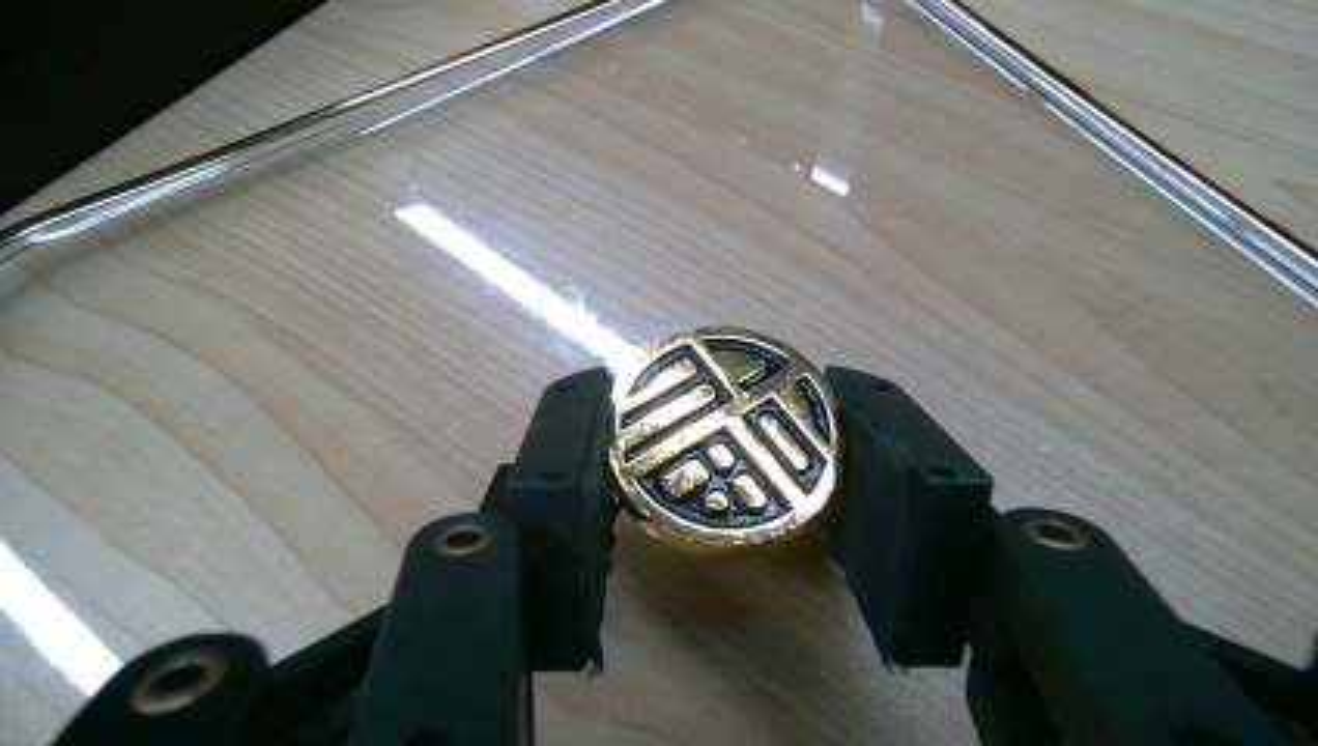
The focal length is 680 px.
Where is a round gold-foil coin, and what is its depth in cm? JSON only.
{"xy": [725, 436], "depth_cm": 8.4}
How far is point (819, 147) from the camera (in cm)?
15.8
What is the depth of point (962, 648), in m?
0.07
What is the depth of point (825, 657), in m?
0.11
